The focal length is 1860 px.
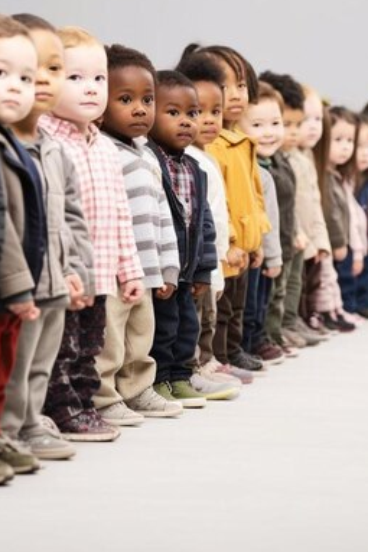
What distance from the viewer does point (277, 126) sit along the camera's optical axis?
7.87 m

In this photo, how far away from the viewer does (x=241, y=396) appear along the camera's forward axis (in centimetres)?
671

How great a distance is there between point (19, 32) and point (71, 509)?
1.28 m

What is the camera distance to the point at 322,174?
907 centimetres

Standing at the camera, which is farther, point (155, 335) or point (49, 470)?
point (155, 335)

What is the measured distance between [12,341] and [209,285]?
73.3 inches

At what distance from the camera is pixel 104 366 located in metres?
5.88

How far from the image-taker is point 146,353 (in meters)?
6.09

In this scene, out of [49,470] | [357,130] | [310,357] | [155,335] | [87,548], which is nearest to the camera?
[87,548]

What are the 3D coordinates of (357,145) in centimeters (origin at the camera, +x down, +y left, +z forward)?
(-69, -91, 980)

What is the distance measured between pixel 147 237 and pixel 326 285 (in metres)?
3.17

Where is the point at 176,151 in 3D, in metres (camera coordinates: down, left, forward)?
(-0.44, 0.03, 6.50)

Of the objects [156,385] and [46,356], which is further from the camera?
[156,385]

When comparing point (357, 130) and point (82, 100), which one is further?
point (357, 130)

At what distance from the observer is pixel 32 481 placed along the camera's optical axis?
486cm

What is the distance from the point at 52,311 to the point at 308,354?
3097 mm

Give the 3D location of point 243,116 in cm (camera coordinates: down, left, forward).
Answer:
(-67, -25, 779)

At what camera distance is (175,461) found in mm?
5240

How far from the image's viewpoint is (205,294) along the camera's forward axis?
692cm

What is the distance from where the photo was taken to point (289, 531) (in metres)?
4.27

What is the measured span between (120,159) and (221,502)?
1.67m

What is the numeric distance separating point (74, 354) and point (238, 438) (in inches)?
22.1

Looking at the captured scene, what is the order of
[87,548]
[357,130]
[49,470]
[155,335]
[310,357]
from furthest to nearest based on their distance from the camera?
[357,130], [310,357], [155,335], [49,470], [87,548]
